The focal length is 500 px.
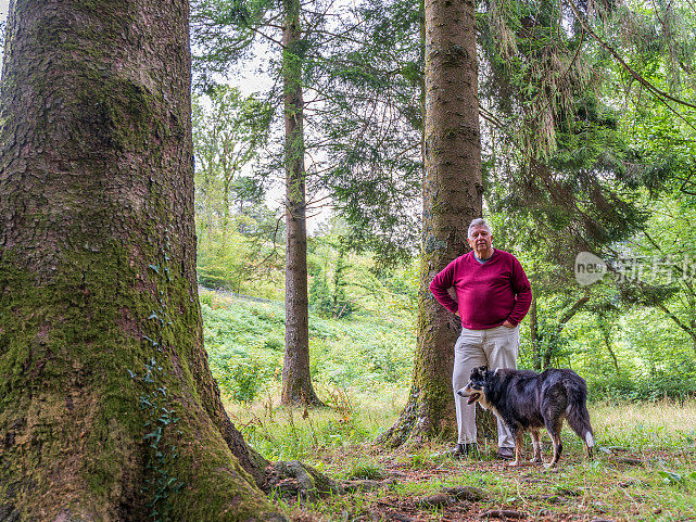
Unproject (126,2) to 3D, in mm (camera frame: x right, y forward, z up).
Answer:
(-1202, 2844, 1410)

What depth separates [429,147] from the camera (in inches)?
213

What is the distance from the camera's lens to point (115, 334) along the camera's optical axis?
245 cm

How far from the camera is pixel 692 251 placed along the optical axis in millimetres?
13708

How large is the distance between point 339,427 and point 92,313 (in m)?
4.34

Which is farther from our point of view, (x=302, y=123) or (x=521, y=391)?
(x=302, y=123)

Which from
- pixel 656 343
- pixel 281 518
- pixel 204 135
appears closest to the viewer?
pixel 281 518

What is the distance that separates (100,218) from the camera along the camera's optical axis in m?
2.56

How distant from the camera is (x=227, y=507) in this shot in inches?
85.1

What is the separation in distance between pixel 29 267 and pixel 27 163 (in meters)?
0.52

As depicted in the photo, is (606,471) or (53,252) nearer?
(53,252)

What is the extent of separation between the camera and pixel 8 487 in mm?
2097

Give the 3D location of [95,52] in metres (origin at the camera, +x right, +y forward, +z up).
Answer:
(-1.30, 2.69, 1.07)

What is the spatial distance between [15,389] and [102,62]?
1647 mm

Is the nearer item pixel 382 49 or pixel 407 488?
pixel 407 488

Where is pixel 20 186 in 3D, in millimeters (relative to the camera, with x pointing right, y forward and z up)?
(-1559, 2509, 357)

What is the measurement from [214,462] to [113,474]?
417mm

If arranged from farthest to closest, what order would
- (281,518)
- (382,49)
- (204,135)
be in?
(204,135) → (382,49) → (281,518)

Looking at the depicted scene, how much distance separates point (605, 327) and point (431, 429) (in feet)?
42.3

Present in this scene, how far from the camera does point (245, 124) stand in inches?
424

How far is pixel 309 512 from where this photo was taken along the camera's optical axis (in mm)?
2583

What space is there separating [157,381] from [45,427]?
48 cm

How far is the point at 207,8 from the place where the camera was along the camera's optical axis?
9518 millimetres
